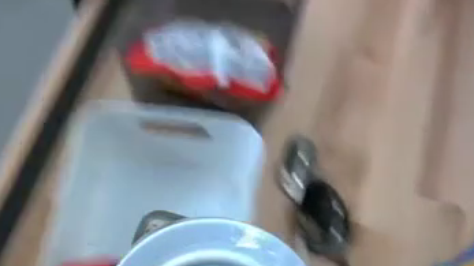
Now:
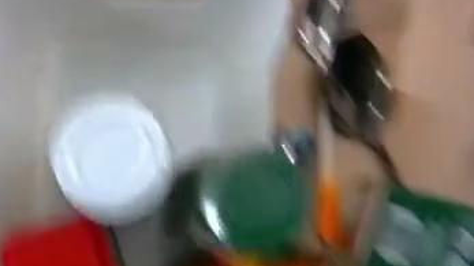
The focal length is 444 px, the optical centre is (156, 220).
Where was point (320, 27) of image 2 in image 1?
[294, 175]
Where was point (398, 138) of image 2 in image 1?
[358, 257]
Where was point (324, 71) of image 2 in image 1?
[299, 206]
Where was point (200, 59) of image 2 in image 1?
[206, 193]
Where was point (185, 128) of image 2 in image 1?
hidden
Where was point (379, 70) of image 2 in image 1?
[336, 205]
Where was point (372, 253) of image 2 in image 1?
out of view
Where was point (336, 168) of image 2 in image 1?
out of view
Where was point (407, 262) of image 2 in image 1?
out of view
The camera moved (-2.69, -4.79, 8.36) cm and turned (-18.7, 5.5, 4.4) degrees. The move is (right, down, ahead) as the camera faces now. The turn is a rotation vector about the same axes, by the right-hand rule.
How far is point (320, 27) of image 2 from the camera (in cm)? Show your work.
In image 1: (294, 175)
Lens distortion: small
Corrected for the turn = (294, 175) rotated by (18.7, -5.5, -4.4) degrees = (249, 11)
Shift in x = 249 - 320 = -71 px
Pixels from centre = 249 - 156 = 93 px
Depth = (focal length * move right - pixels from centre * move ahead) / shift = (444 * (-2.69) - 93 * 8.36) / (-71) = (-1194.36 - 777.48) / (-71) = -1971.84 / (-71) = 27.8 cm
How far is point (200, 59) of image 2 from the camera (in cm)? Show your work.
In image 1: (206, 193)
Lens distortion: small
Corrected for the turn = (206, 193) rotated by (18.7, -5.5, -4.4) degrees = (157, 37)
Shift in x = 157 - 200 = -43 px
Pixels from centre = 157 - 156 = 1 px
Depth = (focal length * move right - pixels from centre * move ahead) / shift = (444 * (-2.69) - 1 * 8.36) / (-43) = (-1194.36 - 8.36) / (-43) = -1202.72 / (-43) = 28.0 cm
